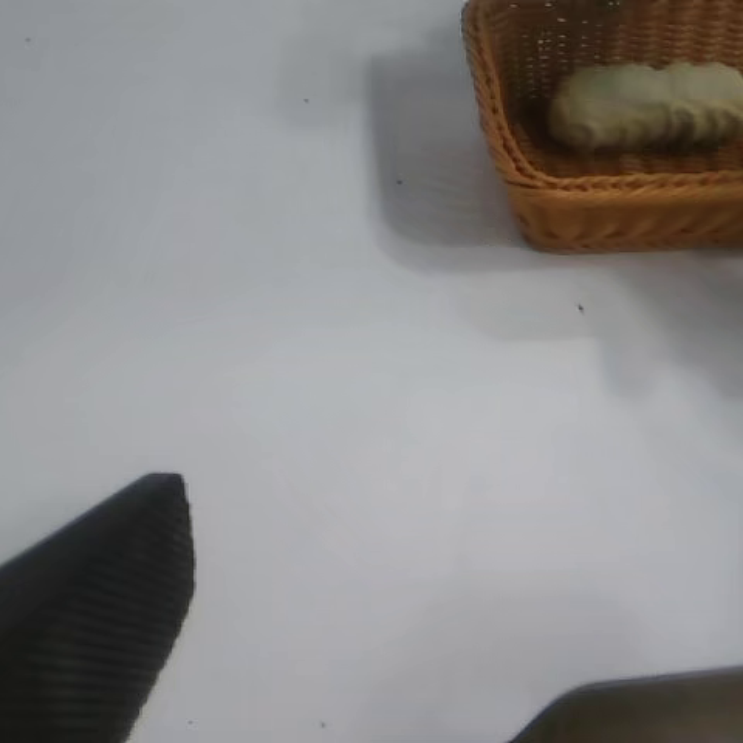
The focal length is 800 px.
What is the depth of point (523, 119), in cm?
50.5
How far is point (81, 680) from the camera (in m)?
0.093
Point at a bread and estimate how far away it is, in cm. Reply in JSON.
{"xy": [630, 107], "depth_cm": 46.1}
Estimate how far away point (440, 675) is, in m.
0.310
